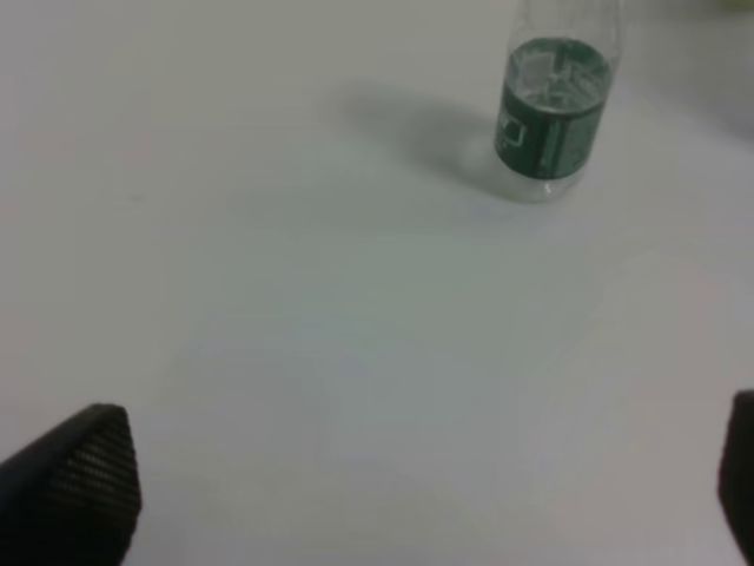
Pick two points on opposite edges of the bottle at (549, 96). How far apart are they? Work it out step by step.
Actual span ≈ 5.2 cm
Edge pixels: (503, 89), (603, 105)
Span in the image = √((603 - 503)² + (105 - 89)²) = 101 px
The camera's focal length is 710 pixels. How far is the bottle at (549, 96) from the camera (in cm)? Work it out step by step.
Distance = focal length · actual span / span in the image = 710 · 5.2 / 101 = 36.6 cm
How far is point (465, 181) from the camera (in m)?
0.427
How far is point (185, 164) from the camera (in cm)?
43.5
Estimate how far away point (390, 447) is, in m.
0.330
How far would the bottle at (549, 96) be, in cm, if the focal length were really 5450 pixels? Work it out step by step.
Distance = focal length · actual span / span in the image = 5450 · 5.2 / 101 = 280.6 cm
